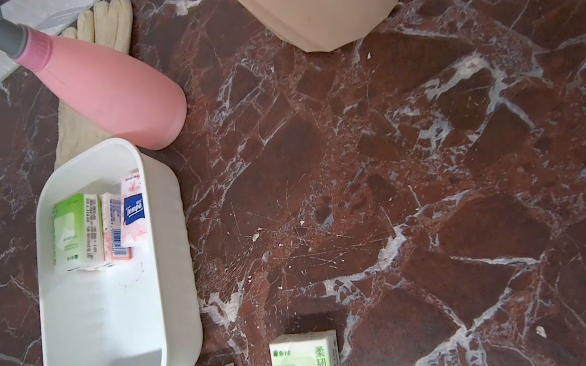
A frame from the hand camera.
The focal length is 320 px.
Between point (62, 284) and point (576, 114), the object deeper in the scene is point (62, 284).
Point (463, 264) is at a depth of 24.3 centimetres.
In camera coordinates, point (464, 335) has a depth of 23.3 centimetres.
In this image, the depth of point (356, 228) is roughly 28.3 centimetres.
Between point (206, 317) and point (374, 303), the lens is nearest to point (374, 303).
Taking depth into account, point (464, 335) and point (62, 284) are 40.9 centimetres apart.
